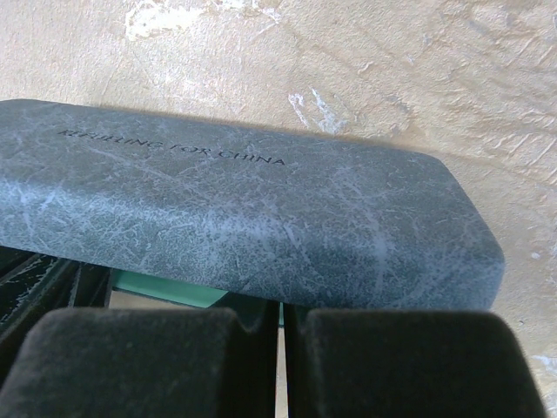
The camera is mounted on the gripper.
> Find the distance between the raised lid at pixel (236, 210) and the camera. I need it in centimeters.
6.7
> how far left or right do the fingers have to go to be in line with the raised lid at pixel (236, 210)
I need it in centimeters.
left by 0.8
